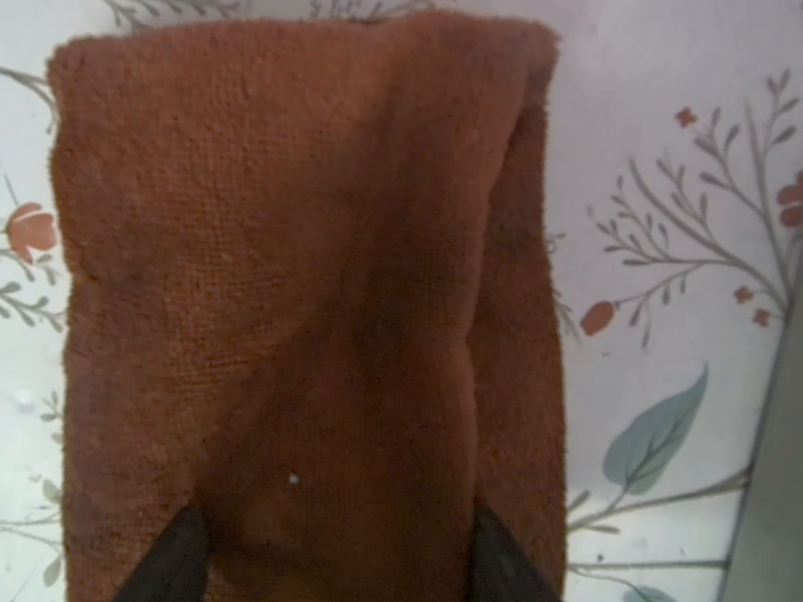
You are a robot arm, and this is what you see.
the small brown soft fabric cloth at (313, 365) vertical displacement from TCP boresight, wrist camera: Up by 3 centimeters.
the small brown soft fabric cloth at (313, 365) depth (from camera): 10 centimeters.
